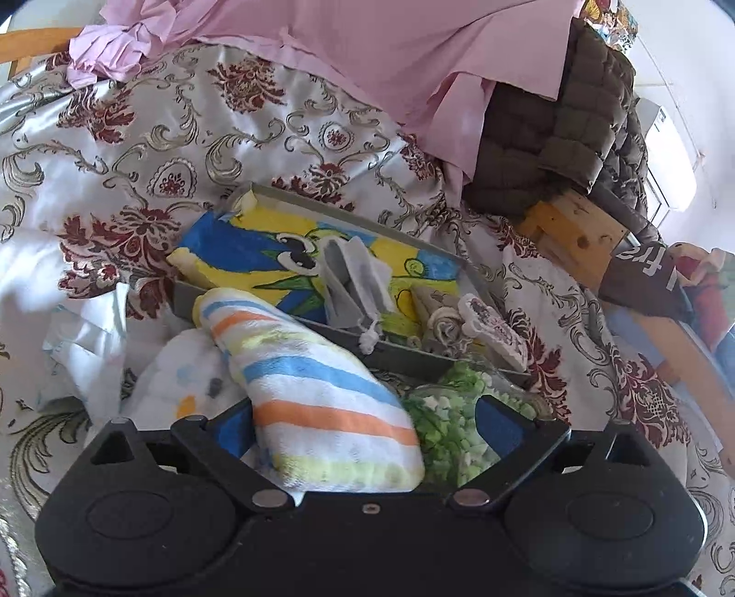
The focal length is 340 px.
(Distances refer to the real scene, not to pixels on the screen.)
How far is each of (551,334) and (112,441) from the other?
51.4 centimetres

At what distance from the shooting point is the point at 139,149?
0.343m

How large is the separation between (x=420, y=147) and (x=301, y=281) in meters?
0.531

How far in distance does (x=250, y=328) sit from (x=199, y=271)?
11.0 centimetres

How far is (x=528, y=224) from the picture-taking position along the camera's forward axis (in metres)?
0.730

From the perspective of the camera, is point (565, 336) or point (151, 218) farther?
point (565, 336)

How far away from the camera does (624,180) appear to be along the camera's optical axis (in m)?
0.680

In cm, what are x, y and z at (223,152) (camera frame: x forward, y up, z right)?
(41.2, 23.2, -20.8)

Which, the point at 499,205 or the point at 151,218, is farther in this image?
the point at 499,205

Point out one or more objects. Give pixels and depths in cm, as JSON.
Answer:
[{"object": "gray tray", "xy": [414, 361], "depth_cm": 29.6}, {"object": "striped towel", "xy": [317, 391], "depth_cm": 15.2}]

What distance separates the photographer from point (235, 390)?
0.152 meters

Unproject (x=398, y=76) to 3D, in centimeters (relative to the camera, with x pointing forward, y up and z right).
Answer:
(81.4, 69.2, 7.6)

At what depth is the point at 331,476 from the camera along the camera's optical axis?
0.431ft

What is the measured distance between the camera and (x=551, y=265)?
0.552 meters

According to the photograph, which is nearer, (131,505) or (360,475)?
(131,505)

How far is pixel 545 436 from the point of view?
0.084 m

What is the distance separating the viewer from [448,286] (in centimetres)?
50.0

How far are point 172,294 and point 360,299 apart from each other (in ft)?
0.521
